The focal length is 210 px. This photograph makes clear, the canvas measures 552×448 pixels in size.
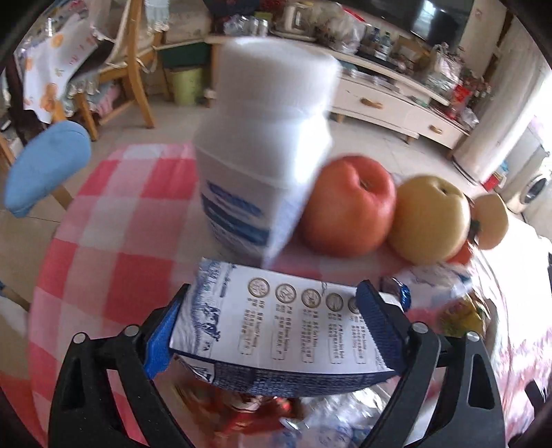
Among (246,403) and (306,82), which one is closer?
(306,82)

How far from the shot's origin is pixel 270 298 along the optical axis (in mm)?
100

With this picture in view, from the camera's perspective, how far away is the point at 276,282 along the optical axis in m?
0.11

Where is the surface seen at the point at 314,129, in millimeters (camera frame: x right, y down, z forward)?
(13, -35, 69)

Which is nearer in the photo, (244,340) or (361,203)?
(244,340)

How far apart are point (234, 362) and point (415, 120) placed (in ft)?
4.85

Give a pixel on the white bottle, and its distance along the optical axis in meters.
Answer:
[266,138], 0.061 meters

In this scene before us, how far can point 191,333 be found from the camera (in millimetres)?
78

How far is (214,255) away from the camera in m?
0.16

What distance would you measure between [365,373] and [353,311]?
0.04m

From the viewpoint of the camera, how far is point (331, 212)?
128 millimetres

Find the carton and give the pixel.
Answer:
(276, 331)

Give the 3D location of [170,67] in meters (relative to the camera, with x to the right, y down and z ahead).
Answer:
(-0.613, -0.918, 0.835)

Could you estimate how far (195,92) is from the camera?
0.99m

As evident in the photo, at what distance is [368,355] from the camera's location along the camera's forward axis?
86mm

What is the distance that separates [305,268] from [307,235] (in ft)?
0.10

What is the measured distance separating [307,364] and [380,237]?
0.329 ft

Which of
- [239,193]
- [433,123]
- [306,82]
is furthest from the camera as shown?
[433,123]

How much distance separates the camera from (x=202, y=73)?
0.91 metres
